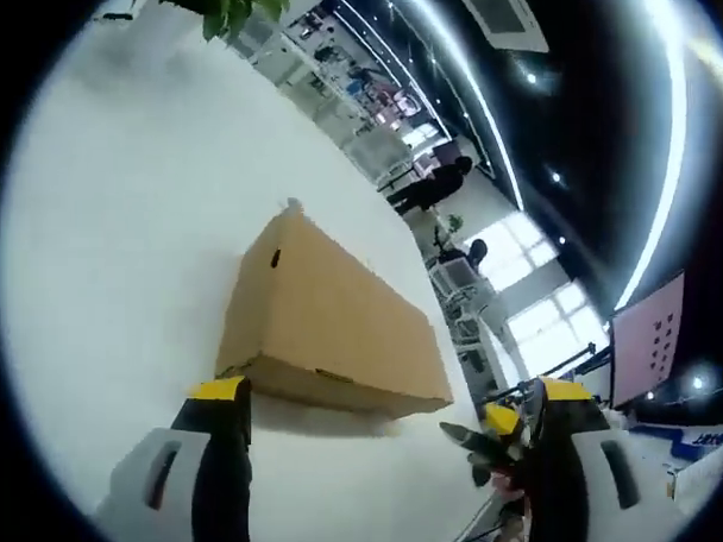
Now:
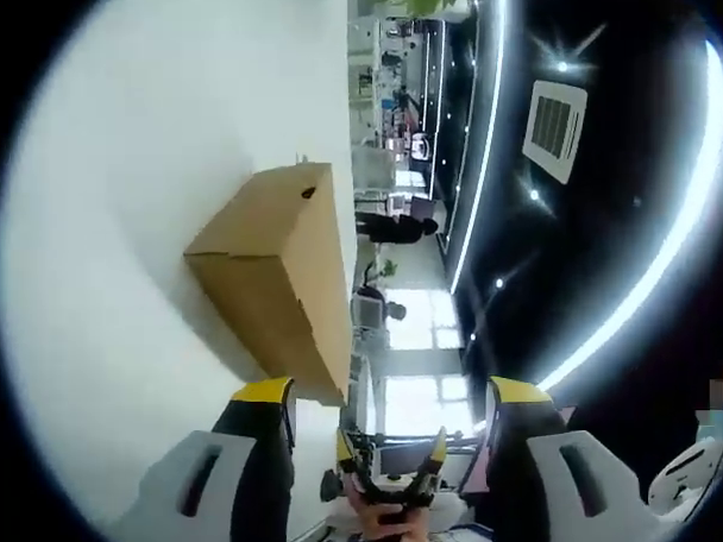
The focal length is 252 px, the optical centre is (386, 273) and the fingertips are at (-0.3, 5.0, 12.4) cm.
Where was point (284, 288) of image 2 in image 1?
[297, 366]
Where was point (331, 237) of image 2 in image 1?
[341, 266]
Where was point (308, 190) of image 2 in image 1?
[274, 257]
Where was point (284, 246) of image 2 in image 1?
[266, 338]
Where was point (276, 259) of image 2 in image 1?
[263, 356]
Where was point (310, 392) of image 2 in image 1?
[404, 411]
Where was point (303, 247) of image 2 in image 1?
[296, 314]
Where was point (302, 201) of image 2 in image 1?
[273, 272]
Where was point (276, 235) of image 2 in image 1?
[258, 329]
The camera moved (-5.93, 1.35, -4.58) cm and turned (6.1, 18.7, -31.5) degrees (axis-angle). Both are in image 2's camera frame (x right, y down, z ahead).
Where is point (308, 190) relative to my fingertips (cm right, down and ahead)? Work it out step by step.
Same point in image 1: (274, 257)
Lens distortion: small
With the camera's turn undone = (274, 257) rotated by (-6.1, -18.7, 31.5) degrees = (187, 189)
Parallax in x = 187 - 308 = -121 px
Pixels from centre = 187 - 386 = -199 px
Depth = (focal length * move right - pixels from centre * move ahead) / parallax = (252 * (-5.93) - (-199) * (-4.58)) / (-121) = (-1494.36 - 911.42) / (-121) = -2405.78 / (-121) = 19.9 cm
Right of the camera: about -6.6 cm
Down from the camera: about -7.0 cm
From the fingertips = (right, down, depth) - fingertips = (-6.6, -7.0, 19.9) - (-0.3, 5.0, 12.4) = (-6.3, -12.0, 7.5) cm
Between the fingers? no
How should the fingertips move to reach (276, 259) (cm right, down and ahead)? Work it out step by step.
Same point in image 1: (263, 356)
Lens distortion: too large to triangulate
Depth by eye: about 14.2 cm
Right of the camera: about -6.6 cm
Down from the camera: about -0.8 cm
From the fingertips = (right, down, depth) - fingertips = (-6.6, -0.8, 14.2) - (-0.3, 5.0, 12.4) = (-6.3, -5.8, 1.8) cm
Between the fingers? no
